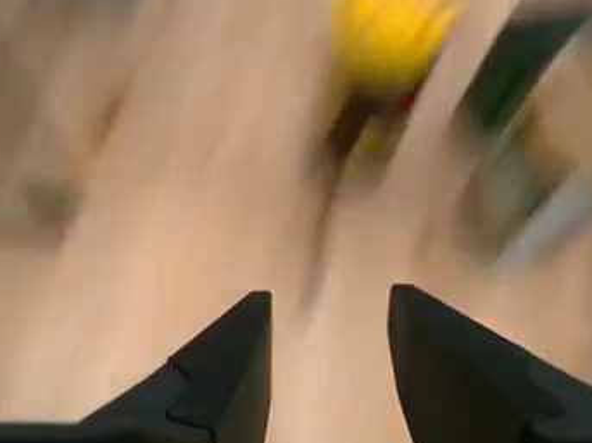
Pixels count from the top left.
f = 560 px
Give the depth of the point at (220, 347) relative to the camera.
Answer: It's roughly 79 mm from the lens.
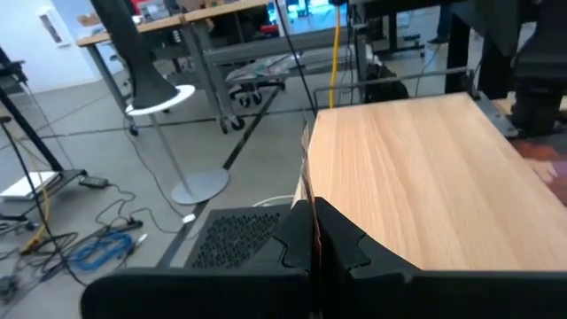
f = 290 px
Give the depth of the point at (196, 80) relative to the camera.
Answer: It's roughly 2967 mm from the lens.
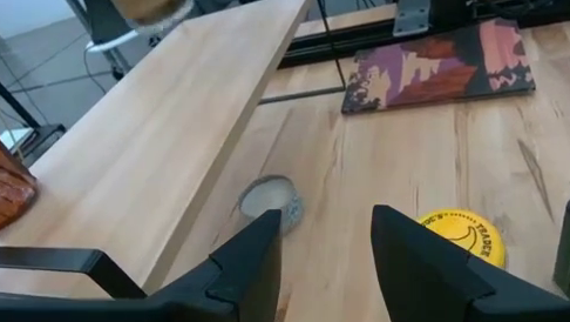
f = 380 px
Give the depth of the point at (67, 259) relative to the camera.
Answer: It's roughly 162 mm from the lens.
